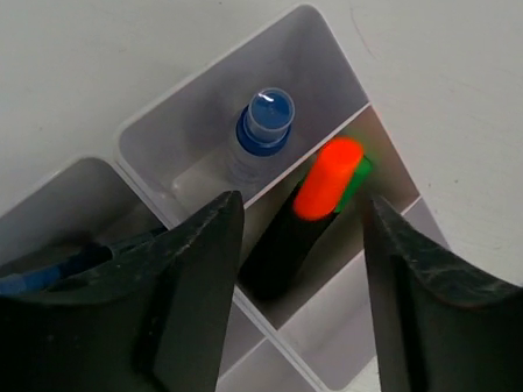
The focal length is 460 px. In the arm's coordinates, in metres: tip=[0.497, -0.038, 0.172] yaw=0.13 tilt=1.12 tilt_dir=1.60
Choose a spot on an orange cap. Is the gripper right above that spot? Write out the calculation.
Orange cap: pixel (327, 180)
Where the gripper would land: (268, 224)
Gap right in the image ≈ 0.022 m
Gap up in the image ≈ 0.017 m
Image right, in the arm's axes = (cos(yaw), sin(yaw)) = (cos(0.13), sin(0.13)) = (0.992, 0.130)
Image up, in the arm's axes = (-sin(yaw), cos(yaw)) = (-0.130, 0.992)
Move = gap right * image right + gap up * image up = 0.022 * (0.992, 0.130) + 0.017 * (-0.130, 0.992) = (0.020, 0.020) m
Goal = tip + move = (0.497, -0.038) + (0.020, 0.020) = (0.517, -0.018) m
Distance to move = sqrt(0.020^2 + 0.020^2) = 0.028 m
Lined up (within 0.02 m)? 0.028 >= 0.02, so no
